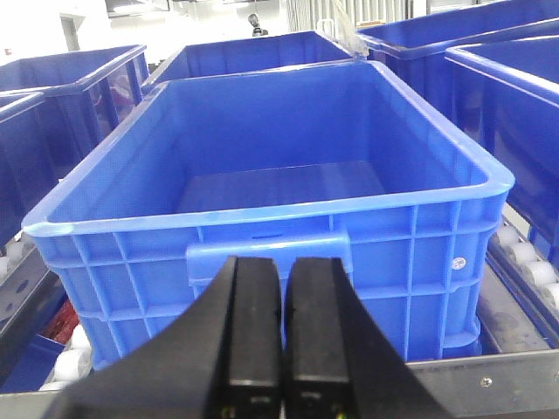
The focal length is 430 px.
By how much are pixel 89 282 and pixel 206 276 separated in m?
0.085

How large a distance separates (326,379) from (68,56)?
108.7 cm

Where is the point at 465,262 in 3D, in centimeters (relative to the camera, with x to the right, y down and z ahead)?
(13.5, 5.0, 29.8)

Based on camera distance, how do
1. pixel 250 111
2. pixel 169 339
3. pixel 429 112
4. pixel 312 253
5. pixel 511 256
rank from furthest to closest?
pixel 250 111, pixel 511 256, pixel 429 112, pixel 312 253, pixel 169 339

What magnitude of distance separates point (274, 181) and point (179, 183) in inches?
5.65

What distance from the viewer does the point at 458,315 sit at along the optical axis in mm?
319

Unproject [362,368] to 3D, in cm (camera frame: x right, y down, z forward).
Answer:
(1.6, 3.1, 7.5)

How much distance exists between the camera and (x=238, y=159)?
0.693 metres

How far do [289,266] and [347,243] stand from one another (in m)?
0.040

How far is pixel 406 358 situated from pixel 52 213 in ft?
0.914

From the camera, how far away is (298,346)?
0.271 ft

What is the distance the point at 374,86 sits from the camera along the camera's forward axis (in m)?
0.603

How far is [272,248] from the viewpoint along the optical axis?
0.271 m

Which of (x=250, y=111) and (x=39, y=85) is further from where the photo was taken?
(x=39, y=85)

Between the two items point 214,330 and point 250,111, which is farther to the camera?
point 250,111

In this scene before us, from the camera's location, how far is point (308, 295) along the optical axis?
9.8 cm

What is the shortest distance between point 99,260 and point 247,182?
0.396m

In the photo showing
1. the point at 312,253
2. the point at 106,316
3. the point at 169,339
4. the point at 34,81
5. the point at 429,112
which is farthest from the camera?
the point at 34,81

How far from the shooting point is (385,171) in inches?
22.76

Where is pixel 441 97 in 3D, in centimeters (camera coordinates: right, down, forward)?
(29.3, -15.8, 74.0)

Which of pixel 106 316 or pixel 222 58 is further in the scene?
pixel 222 58

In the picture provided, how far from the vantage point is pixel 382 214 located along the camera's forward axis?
272 mm

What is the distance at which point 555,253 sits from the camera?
1.518 ft
